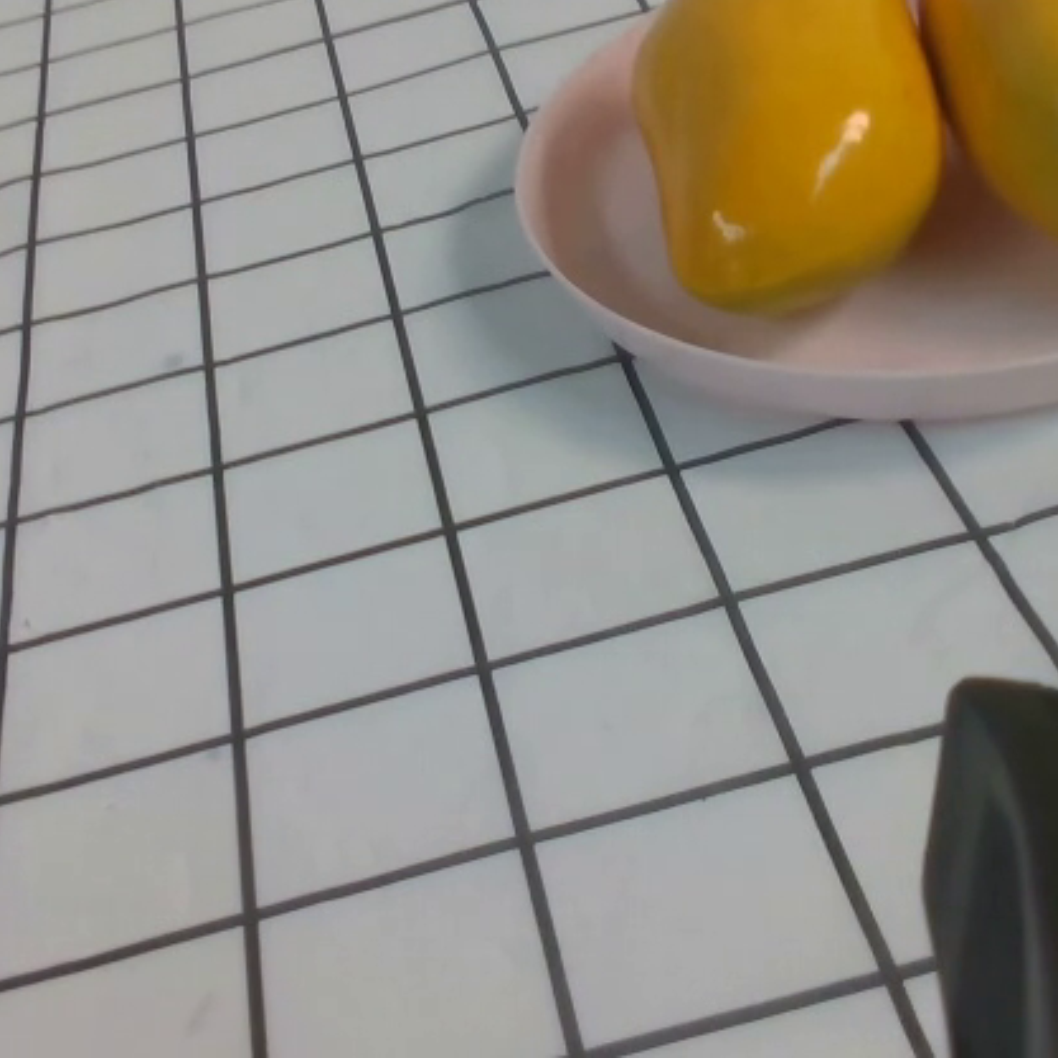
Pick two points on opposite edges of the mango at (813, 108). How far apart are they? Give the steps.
Actual size ≈ 6.1 cm
Opposite edges: (648, 149), (929, 81)
Apparent size = √((929 - 648)² + (149 - 81)²) = 289 px
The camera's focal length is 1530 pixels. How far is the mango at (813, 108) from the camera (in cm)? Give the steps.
Depth = focal length · actual size / apparent size = 1530 · 6.1 / 289 = 32.3 cm
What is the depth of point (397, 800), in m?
0.274
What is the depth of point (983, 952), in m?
0.101
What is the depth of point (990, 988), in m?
0.099
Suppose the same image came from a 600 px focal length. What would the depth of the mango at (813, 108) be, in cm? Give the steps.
Depth = focal length · actual size / apparent size = 600 · 6.1 / 289 = 12.7 cm
